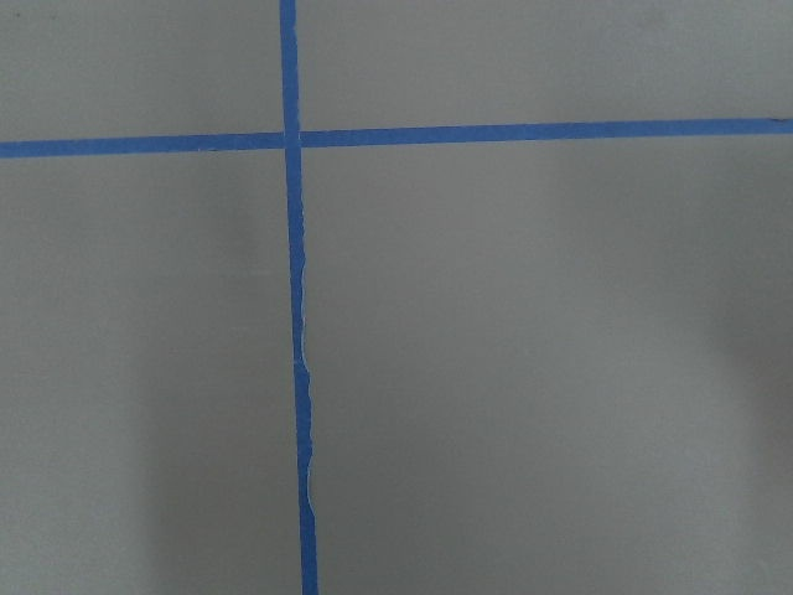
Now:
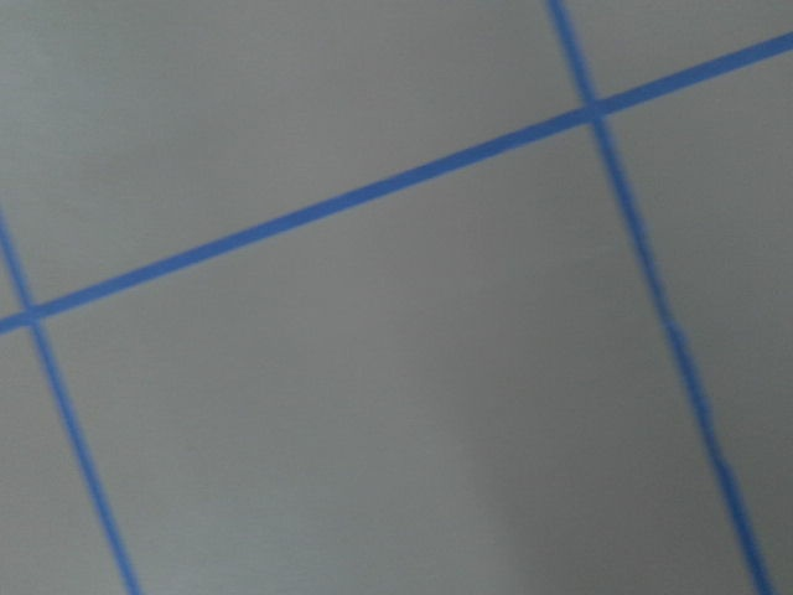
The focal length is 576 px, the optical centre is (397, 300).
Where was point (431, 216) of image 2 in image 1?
[109, 191]
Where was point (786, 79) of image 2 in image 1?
[474, 166]
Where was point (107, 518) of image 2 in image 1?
out of view
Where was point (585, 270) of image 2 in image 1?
[243, 290]
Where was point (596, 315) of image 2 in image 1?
[242, 336]
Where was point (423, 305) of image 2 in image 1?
[75, 278]
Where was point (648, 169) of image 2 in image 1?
[329, 210]
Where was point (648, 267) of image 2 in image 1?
[303, 303]
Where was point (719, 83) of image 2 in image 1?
[414, 150]
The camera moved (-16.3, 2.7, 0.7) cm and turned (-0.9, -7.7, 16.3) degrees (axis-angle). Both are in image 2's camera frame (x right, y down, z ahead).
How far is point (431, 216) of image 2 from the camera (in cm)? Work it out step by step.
Match in image 1: (109, 191)
Lens distortion: small
Corrected for the turn = (109, 191) rotated by (0.9, 7.7, -16.3) degrees = (180, 258)
Disparity in x = 180 - 431 = -251 px
Pixels from centre = 180 - 397 = -217 px
Depth = (focal length * move right - pixels from centre * move ahead) / disparity = (576 * (-16.3) - (-217) * 0.7) / (-251) = (-9388.8 - (-151.9)) / (-251) = -9236.9 / (-251) = 36.8 cm
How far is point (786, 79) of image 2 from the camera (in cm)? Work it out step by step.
Match in image 1: (474, 166)
Lens distortion: small
Corrected for the turn = (474, 166) rotated by (0.9, 7.7, -16.3) degrees = (510, 126)
Disparity in x = 510 - 786 = -276 px
Pixels from centre = 510 - 397 = 113 px
Depth = (focal length * move right - pixels from centre * move ahead) / disparity = (576 * (-16.3) - 113 * 0.7) / (-276) = (-9388.8 - 79.1) / (-276) = -9467.9 / (-276) = 34.3 cm
